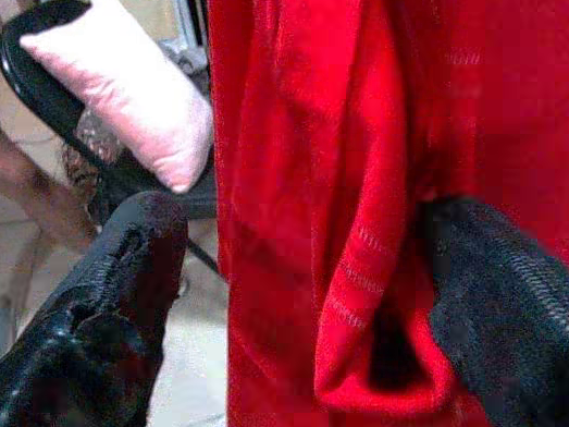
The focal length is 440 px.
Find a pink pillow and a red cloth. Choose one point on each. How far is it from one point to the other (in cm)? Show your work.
Pink pillow: pixel (100, 55), depth ≈ 76.8 cm
Red cloth: pixel (357, 112), depth ≈ 8.0 cm
Difference across the image ≈ 38.4 cm
Depth difference = 76.8 - 8.0 = 68.8 cm
Straight-line distance = √(difference across the image² + depth difference²) = √(38.4² + 68.8²) = 78.8 cm
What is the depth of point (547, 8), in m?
0.082
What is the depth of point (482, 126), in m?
0.095
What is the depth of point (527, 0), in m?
0.083
